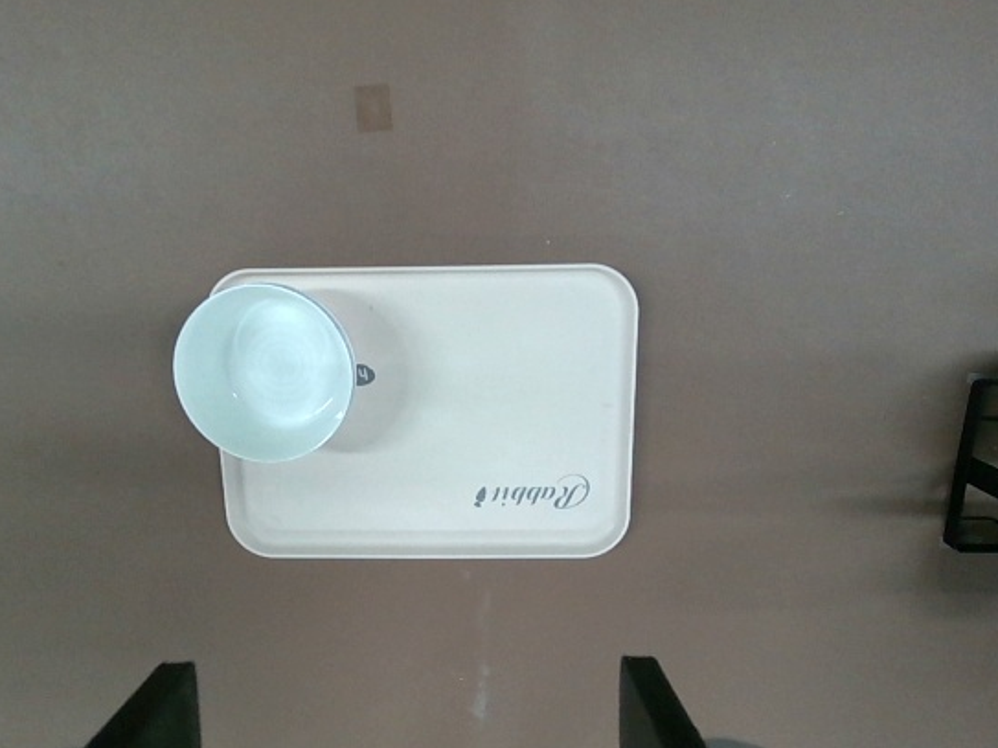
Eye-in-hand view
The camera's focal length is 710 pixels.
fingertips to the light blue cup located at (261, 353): 37.7 cm
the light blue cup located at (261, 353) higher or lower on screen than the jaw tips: higher
